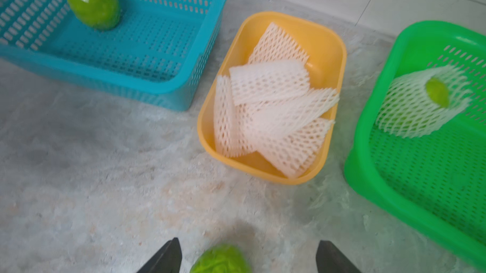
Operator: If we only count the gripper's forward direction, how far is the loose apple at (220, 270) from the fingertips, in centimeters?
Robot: About 4.8 centimeters
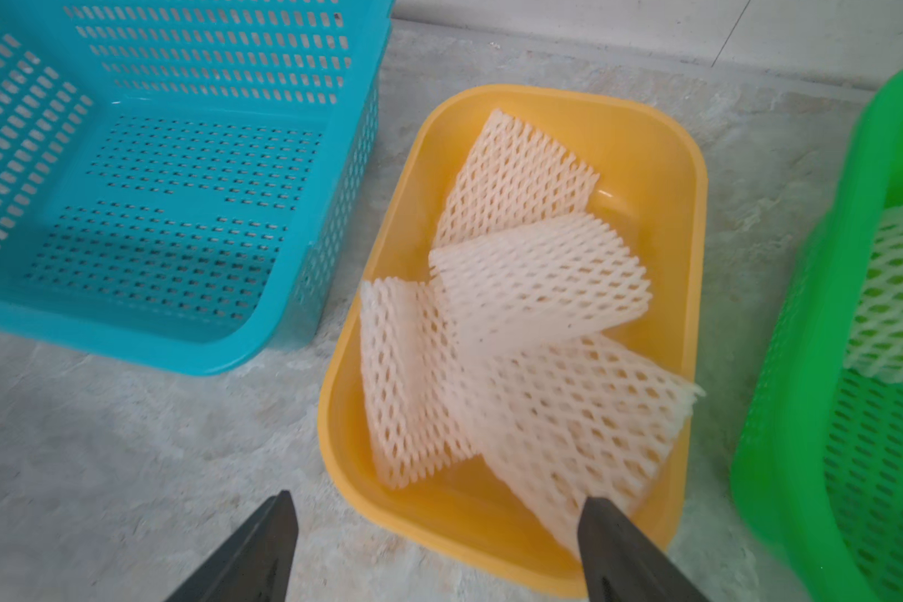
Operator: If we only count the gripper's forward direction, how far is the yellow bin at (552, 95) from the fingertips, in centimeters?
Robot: About 20.0 centimeters
